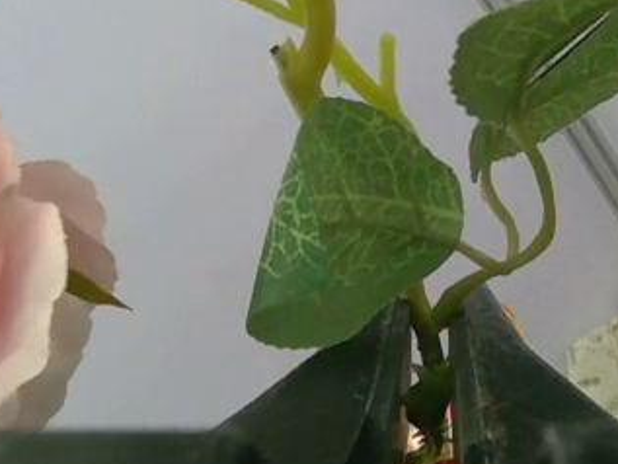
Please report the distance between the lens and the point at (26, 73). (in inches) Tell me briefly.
The range from the camera to the point at (26, 73) is 30.0 inches.
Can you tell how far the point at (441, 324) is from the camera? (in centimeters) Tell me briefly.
From the viewpoint of this photo, the point at (441, 324) is 11.9 centimeters away.
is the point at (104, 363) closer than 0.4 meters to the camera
no
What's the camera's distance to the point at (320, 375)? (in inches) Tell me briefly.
The depth of the point at (320, 375) is 3.9 inches.
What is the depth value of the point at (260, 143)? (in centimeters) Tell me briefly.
The camera is separated from the point at (260, 143) by 83.1 centimeters.
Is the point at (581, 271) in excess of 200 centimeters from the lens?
no
